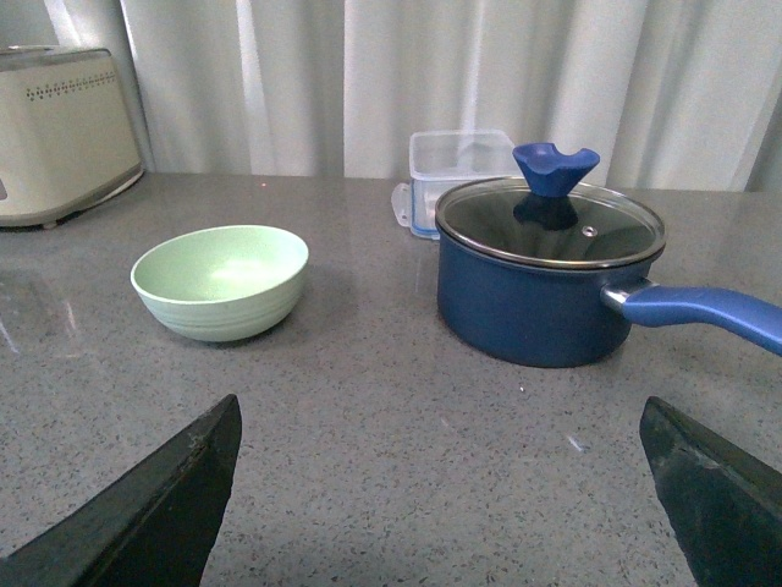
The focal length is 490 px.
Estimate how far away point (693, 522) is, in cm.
8.4
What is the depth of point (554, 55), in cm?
64.8
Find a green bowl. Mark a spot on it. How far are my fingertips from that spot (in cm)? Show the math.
Where the fingertips would meet: at (429, 408), depth ≈ 10.0 cm
Green bowl: at (221, 284), depth ≈ 43.4 cm
Ahead = object depth - fingertip depth = 43.4 - 10.0 = 33.4 cm
Right of the fingertips ≈ -15.9 cm
Down from the fingertips ≈ -3.6 cm
Straight-line distance = sqrt(ahead^2 + right^2 + down^2) = sqrt(33.4^2 + (-15.9)^2 + (-3.6)^2) = 37.2 cm
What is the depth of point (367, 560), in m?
0.229
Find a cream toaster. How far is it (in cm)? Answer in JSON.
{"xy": [69, 149], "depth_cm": 58.7}
